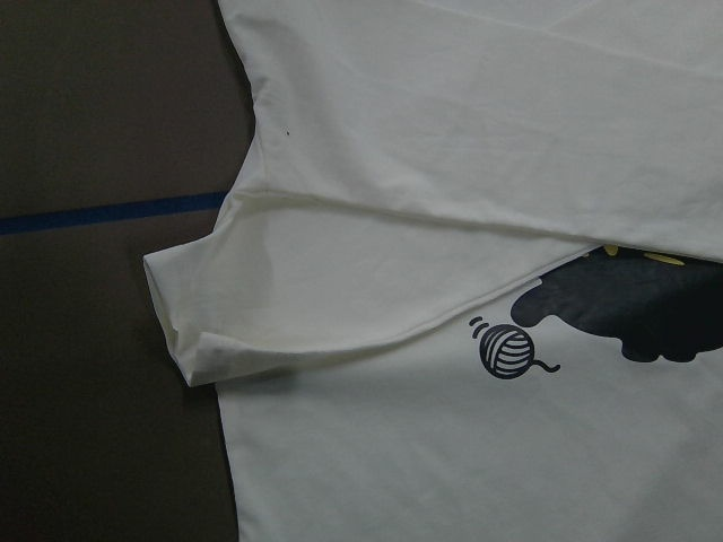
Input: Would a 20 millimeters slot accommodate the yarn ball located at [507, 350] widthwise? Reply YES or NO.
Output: NO
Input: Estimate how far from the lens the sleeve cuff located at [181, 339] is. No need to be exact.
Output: About 289 millimeters.
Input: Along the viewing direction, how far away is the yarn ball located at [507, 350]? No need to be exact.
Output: It's 299 millimeters away.
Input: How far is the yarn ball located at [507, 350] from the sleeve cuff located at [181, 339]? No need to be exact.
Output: Close to 182 millimeters.
